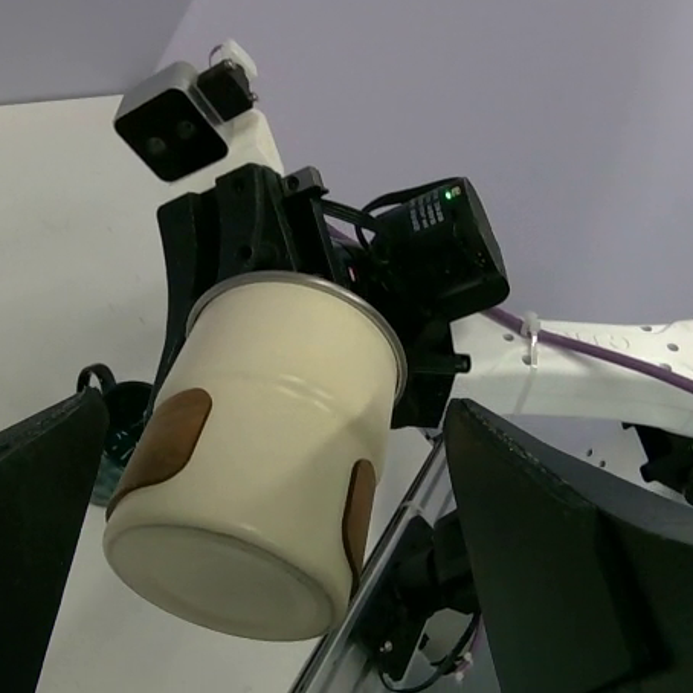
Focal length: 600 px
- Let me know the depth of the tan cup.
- approx. 129 mm
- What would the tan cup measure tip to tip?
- approx. 102 mm
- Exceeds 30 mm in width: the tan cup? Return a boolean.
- true
